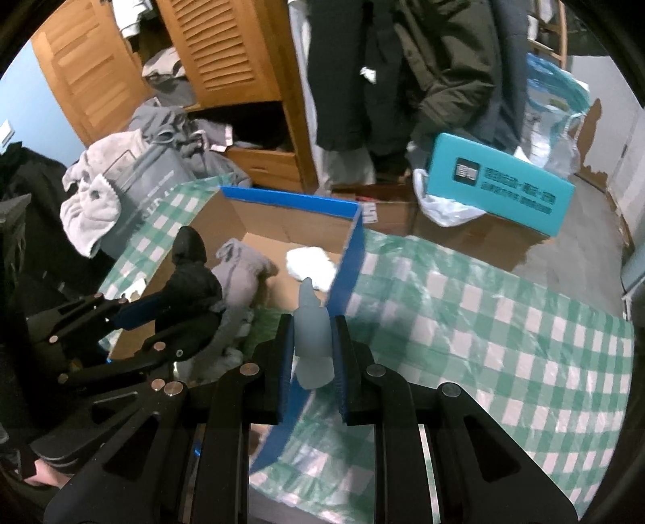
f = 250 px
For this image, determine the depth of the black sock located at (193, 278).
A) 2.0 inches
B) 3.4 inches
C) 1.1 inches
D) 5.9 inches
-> D) 5.9 inches
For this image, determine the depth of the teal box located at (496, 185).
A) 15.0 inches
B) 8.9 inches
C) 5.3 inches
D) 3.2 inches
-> A) 15.0 inches
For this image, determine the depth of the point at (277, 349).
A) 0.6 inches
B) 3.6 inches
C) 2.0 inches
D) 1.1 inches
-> B) 3.6 inches
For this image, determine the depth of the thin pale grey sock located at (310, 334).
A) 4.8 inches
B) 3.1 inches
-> A) 4.8 inches
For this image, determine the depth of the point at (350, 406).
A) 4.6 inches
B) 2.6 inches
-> B) 2.6 inches
